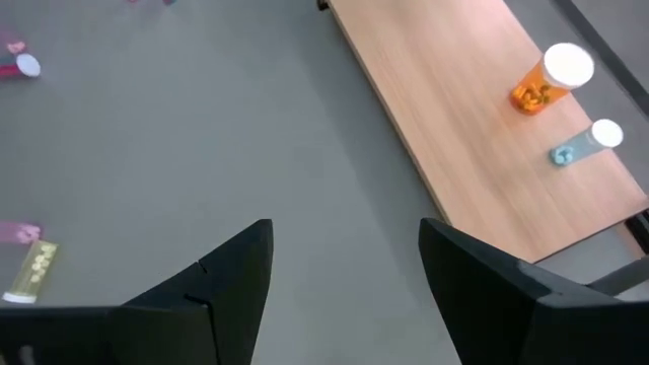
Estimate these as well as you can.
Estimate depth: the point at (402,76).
about 37.4 cm

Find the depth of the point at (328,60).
about 43.3 cm

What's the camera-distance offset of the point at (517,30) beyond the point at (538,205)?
about 5.7 cm

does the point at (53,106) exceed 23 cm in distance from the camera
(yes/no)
yes

